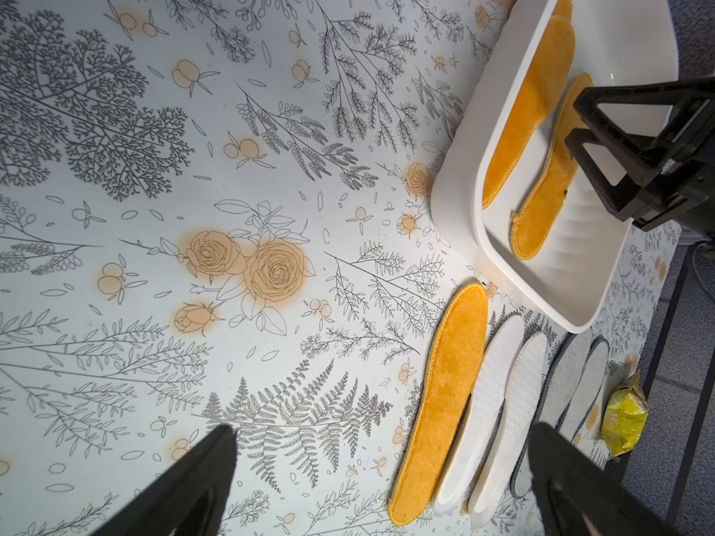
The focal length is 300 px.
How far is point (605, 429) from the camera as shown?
1.694 feet

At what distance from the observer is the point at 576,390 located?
1.468 feet

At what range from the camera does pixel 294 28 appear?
202mm

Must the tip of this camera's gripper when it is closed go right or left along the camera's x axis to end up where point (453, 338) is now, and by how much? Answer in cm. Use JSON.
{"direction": "right", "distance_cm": 9.2}

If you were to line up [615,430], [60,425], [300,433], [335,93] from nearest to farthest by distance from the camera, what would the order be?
1. [60,425]
2. [335,93]
3. [300,433]
4. [615,430]

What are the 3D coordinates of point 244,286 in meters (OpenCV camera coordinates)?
(-0.075, 0.012, 0.208)

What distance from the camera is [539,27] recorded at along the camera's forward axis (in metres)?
0.210

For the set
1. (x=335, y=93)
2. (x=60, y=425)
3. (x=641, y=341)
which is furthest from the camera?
(x=641, y=341)

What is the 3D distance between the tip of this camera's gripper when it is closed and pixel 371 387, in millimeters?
179

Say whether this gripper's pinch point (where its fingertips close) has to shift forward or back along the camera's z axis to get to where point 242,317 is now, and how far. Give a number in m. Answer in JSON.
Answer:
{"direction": "forward", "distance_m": 0.115}

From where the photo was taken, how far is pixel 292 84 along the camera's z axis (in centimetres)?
20.6

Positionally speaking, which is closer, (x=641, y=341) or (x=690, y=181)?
(x=690, y=181)

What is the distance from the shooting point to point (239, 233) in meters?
0.203

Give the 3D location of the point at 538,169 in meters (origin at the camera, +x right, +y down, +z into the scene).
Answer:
(0.210, -0.107, 0.335)

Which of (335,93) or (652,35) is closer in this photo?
(335,93)

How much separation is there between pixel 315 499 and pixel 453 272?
22.6 centimetres

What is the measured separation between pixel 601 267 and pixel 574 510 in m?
0.349

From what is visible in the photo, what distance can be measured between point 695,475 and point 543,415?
0.409 metres

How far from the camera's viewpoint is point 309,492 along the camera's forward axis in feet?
0.828

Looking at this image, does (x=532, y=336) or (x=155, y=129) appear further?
(x=532, y=336)

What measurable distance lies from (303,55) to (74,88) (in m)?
0.125

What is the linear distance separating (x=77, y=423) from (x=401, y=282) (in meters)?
0.225

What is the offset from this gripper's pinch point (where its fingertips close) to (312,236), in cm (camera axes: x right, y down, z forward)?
(-3.9, -7.1, 13.0)

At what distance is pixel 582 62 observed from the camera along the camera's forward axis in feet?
1.142

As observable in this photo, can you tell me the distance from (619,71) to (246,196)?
0.477m

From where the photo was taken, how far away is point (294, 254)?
221 mm

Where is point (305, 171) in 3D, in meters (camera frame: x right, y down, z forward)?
(-0.036, -0.064, 0.217)
